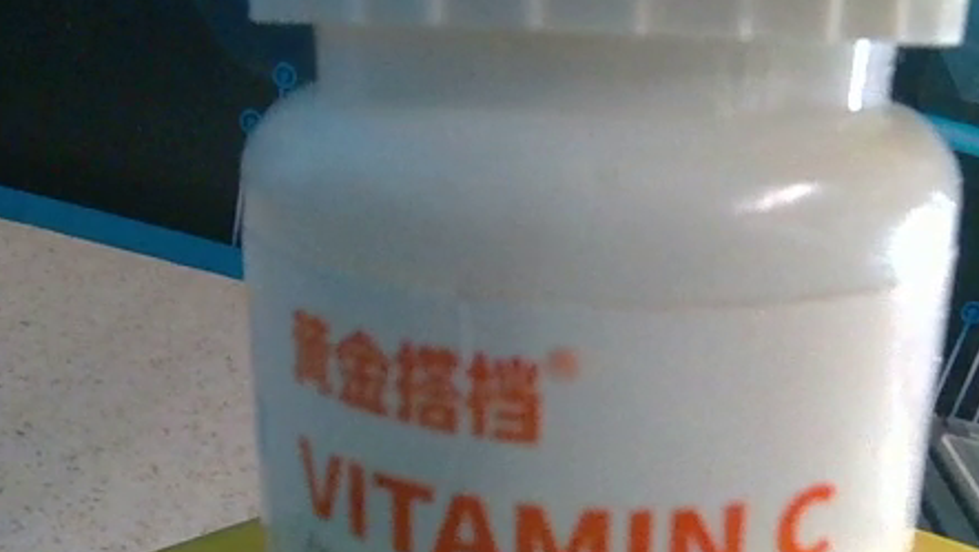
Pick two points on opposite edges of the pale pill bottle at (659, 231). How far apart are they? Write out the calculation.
Physical size ≈ 4.0 cm
Edges: (244, 229), (953, 233)
Size in pixels = √((953 − 244)² + (233 − 229)²) = 709 px
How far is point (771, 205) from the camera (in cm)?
4.1
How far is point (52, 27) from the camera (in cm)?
60.1
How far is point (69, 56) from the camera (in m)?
0.61
